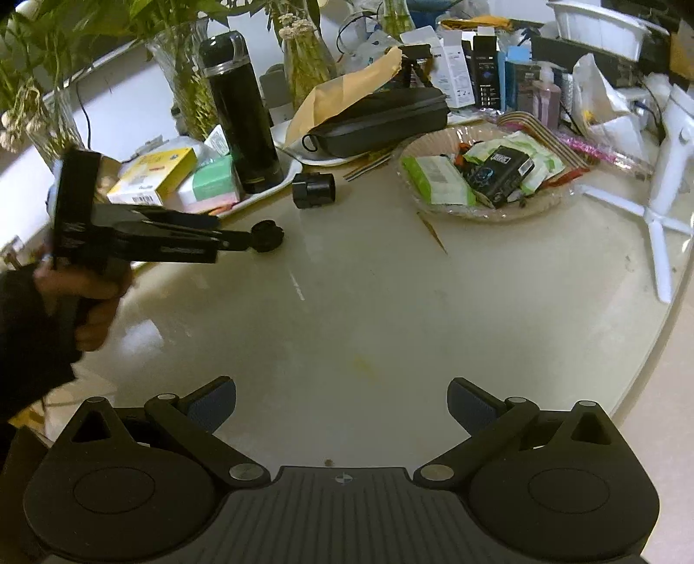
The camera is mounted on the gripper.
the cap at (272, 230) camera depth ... 346 mm
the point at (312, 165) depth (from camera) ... 470 mm
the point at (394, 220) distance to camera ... 346 mm
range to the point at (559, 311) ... 232 mm
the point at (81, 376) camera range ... 280 mm
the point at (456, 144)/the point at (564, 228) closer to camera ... the point at (564, 228)
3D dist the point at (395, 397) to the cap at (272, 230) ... 225 mm
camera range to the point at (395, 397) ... 217 mm
